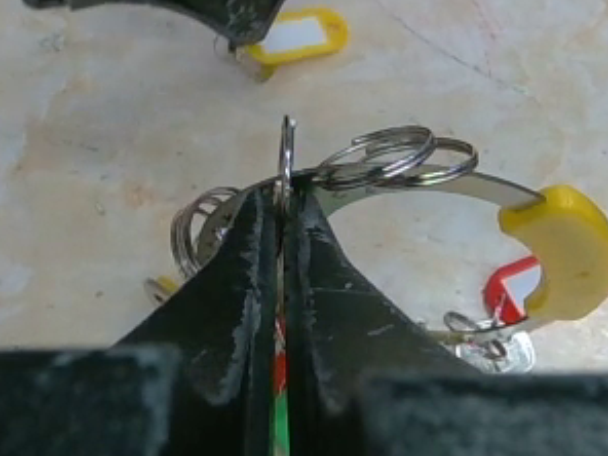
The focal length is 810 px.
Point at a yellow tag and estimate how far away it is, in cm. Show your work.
Position in the image: (302, 33)
Opposite edges: (246, 47), (345, 25)
Size in the image = √((345 - 246)² + (47 - 25)²) = 101 px
True size ≈ 4.4 cm
Distance = focal length × true size / size in the image = 810 × 4.4 / 101 = 35.3 cm
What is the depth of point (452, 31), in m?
0.338
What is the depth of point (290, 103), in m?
0.325
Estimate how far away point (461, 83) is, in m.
0.324
